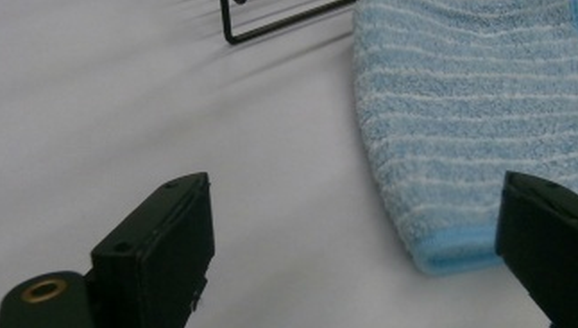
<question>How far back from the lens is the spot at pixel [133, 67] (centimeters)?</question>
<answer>21.6</answer>
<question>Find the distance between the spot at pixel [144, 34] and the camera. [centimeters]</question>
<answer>23.1</answer>
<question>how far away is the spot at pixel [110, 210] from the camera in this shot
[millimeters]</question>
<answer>170</answer>
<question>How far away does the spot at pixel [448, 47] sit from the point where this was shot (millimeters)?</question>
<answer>207</answer>
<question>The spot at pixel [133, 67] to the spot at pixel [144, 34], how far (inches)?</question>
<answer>1.0</answer>
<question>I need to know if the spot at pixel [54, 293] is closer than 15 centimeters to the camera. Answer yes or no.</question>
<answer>Yes</answer>
